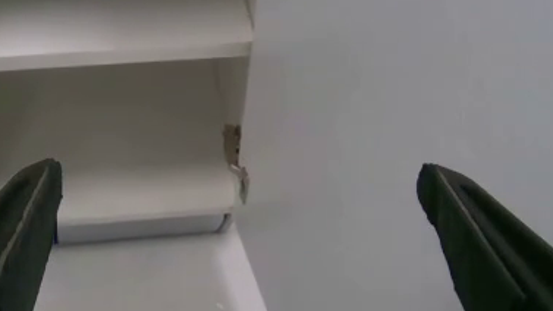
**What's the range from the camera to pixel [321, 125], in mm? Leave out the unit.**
391

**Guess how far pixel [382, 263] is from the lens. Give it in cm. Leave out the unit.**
34.1

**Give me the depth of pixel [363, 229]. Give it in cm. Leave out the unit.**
35.7

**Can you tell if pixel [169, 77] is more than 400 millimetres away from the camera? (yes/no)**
yes

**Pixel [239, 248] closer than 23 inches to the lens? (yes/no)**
no

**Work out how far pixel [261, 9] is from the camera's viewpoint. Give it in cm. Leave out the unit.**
47.2

